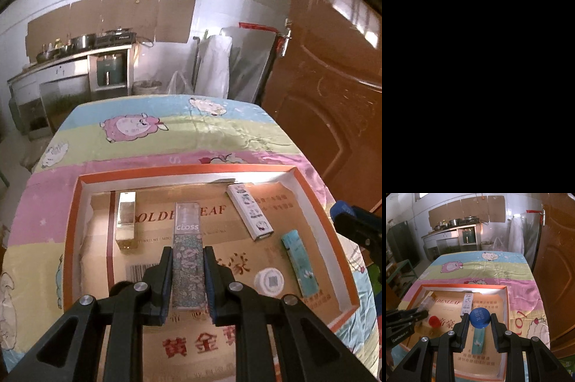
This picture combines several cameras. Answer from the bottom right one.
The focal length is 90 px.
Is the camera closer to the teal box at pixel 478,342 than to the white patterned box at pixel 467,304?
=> Yes
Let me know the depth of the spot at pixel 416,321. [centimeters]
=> It's 13.5 centimeters away.
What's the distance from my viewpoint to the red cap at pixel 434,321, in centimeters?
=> I'd say 19.2 centimeters.
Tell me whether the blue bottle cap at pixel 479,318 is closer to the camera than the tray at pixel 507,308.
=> Yes
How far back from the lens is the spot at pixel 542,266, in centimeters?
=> 70.8 centimeters.
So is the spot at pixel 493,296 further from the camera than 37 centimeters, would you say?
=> No
